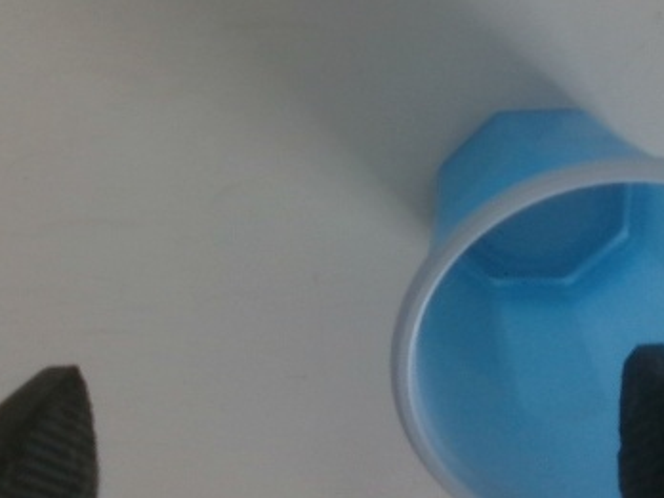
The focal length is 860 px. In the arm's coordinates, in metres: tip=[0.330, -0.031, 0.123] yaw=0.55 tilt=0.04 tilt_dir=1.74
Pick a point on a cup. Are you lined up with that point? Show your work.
Cup: pixel (546, 334)
Spot straight below the gripper: (346, 199)
Error right in the image ≈ 0.045 m
Error up in the image ≈ -0.026 m
Image right, in the arm's axes = (cos(yaw), sin(yaw)) = (cos(0.55), sin(0.55)) = (0.853, 0.523)
Image up, in the arm's axes = (-sin(yaw), cos(yaw)) = (-0.523, 0.853)
Move = error right · image right + error up · image up = 0.045 · (0.853, 0.523) + (-0.026) · (-0.523, 0.853) = (0.052, 0.001) m
Goal = tip + move = (0.330, -0.031) + (0.052, 0.001) = (0.382, -0.030) m
Length of the move = √(0.052² + 0.001²) = 0.052 m
Lined up (within 0.02 m)? 0.052 ≥ 0.02, so no
